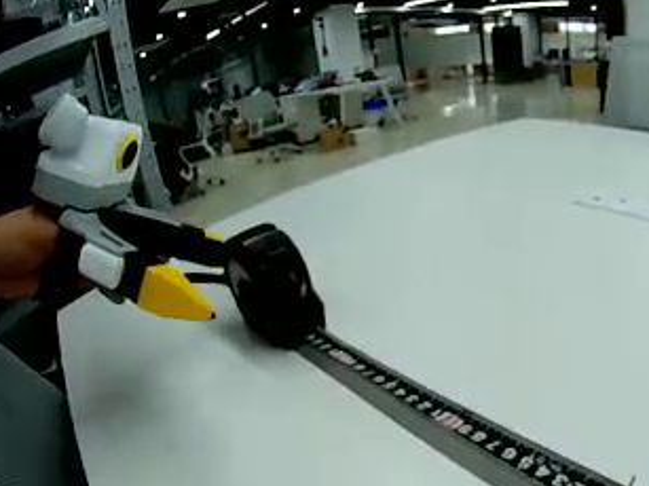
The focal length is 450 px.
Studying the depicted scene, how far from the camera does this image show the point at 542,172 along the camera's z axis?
0.587 m

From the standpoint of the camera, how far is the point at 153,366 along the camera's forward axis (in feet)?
1.240

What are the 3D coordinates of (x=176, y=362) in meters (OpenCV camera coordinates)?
(-0.135, 0.099, 0.374)

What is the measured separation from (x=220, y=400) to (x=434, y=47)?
617.6 cm

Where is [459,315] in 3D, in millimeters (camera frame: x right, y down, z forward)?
(98, 53, 313)

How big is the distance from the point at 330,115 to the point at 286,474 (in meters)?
5.012

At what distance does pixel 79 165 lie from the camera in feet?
0.903

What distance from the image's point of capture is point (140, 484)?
24.0 centimetres

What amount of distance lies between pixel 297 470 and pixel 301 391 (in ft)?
0.224

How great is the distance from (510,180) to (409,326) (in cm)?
35.6

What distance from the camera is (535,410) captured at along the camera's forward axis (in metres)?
0.210

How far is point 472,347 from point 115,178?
0.909 ft

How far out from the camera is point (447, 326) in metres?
0.307

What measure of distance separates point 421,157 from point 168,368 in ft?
2.075

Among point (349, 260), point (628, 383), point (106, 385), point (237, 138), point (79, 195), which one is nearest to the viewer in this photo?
point (628, 383)

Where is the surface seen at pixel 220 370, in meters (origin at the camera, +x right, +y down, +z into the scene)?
(-0.084, 0.096, 0.337)

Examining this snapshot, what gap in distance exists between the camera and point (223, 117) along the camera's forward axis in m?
5.526

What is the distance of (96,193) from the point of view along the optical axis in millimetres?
288

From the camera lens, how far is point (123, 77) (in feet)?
3.446

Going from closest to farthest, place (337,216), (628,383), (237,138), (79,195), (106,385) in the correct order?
(628,383) → (79,195) → (106,385) → (337,216) → (237,138)

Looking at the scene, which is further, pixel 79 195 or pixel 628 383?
pixel 79 195

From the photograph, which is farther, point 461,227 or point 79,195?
point 461,227

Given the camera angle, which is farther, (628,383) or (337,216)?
(337,216)
